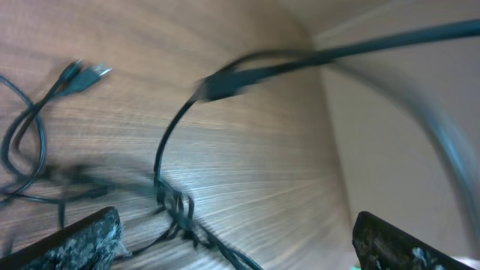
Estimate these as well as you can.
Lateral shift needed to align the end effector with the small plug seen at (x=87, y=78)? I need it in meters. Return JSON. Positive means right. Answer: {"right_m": -0.148}
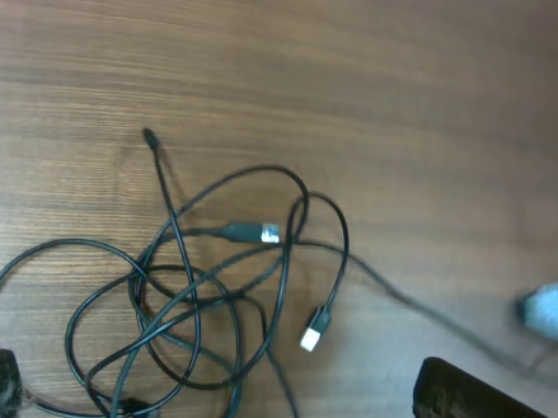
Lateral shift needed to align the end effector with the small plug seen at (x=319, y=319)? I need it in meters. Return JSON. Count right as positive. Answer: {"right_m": 0.073}
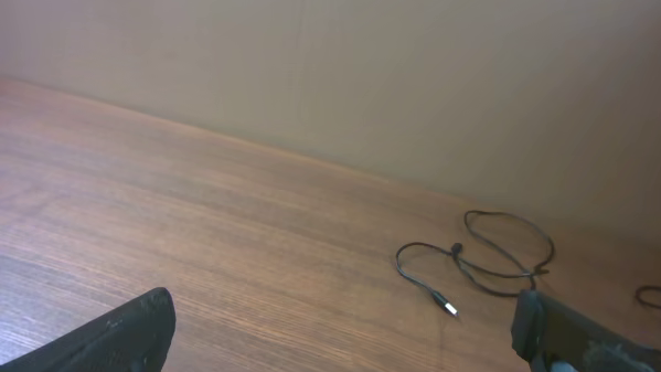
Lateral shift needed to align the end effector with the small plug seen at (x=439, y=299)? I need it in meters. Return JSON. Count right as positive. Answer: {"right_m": 0.093}
